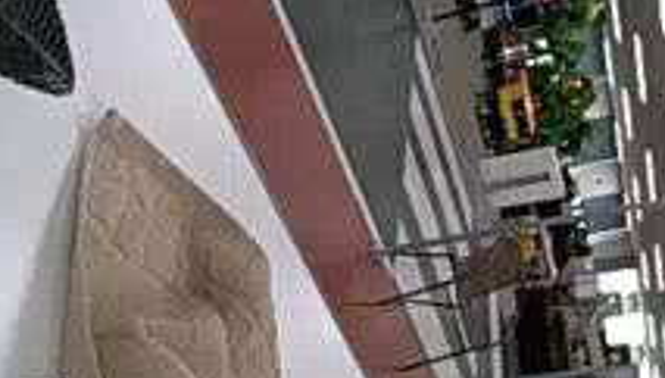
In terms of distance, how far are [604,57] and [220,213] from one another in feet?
35.476

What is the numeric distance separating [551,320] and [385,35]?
5.586m

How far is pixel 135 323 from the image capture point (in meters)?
0.349

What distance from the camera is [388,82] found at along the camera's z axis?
502.8cm

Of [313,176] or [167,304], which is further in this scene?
[313,176]

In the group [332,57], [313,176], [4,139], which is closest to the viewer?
[4,139]

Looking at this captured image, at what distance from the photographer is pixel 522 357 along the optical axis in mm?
9045

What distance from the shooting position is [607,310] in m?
9.447

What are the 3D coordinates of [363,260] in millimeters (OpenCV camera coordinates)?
(162, 376, 3507)

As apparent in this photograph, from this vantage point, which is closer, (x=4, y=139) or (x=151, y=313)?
(x=4, y=139)

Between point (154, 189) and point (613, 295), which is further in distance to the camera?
point (613, 295)

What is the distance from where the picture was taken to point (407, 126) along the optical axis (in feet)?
17.178

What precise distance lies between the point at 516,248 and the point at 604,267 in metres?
6.473

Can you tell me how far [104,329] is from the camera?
1.100ft

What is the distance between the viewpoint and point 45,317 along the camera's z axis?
1.008 ft

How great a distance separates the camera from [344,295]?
10.208 feet

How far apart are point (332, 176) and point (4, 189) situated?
3.018 m

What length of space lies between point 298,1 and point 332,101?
52.8 centimetres

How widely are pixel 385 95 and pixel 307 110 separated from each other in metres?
1.703

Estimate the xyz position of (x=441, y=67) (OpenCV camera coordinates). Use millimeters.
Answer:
(1176, -1300, 7403)

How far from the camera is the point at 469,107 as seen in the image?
8703mm

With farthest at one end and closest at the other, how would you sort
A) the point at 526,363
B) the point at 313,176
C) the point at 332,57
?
the point at 526,363 → the point at 332,57 → the point at 313,176

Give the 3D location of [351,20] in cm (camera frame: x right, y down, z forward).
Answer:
(11.8, -105.4, 434.5)
